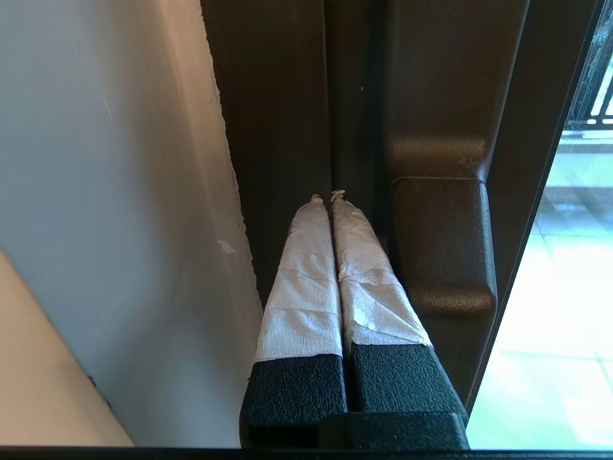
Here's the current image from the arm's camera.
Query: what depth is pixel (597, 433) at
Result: 1.12 m
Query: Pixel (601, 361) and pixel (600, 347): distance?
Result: 0.06 m
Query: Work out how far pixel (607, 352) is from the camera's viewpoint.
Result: 1.30 m
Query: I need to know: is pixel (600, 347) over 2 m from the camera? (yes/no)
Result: no
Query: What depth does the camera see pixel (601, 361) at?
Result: 1.28 m
